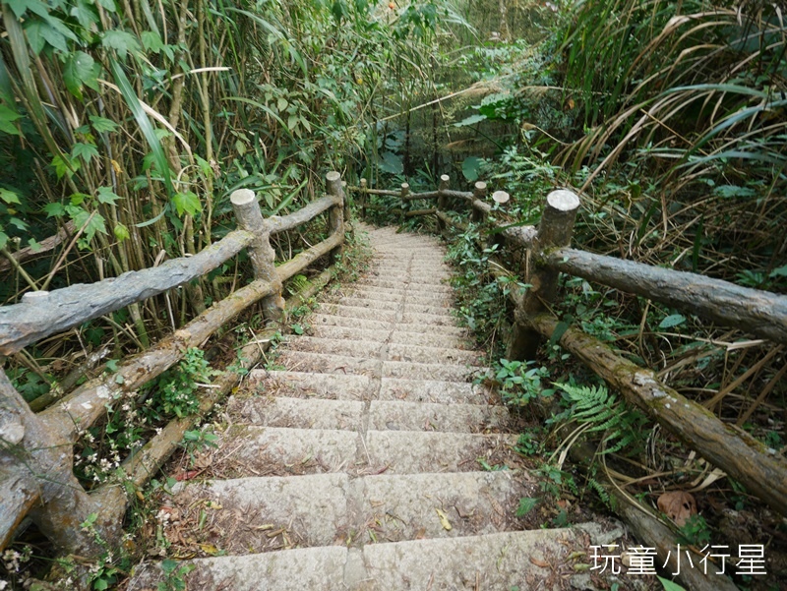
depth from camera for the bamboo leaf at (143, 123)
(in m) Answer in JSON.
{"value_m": 1.368}
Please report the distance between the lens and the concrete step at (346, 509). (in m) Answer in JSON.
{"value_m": 1.425}
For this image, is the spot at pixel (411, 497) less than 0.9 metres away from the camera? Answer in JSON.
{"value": false}
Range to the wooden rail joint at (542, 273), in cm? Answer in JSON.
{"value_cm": 194.5}
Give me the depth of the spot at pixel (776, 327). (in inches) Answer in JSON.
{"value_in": 41.5}
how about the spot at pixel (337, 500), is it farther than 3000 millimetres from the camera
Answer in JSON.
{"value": false}
